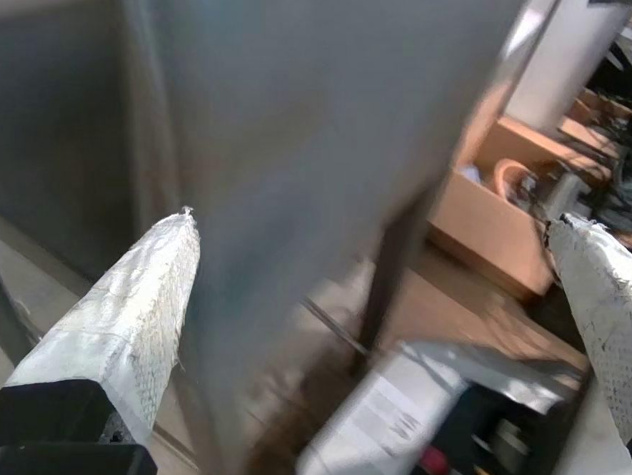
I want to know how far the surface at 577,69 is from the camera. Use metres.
The depth is 1.01 metres.
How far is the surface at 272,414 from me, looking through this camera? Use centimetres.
The surface at 272,414 sits about 81 centimetres away.
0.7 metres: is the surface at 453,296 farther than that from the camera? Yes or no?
Yes.
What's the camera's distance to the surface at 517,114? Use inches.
It's 45 inches away.
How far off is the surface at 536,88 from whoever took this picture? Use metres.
Approximately 1.09 metres.
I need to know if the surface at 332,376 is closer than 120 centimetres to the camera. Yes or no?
Yes.
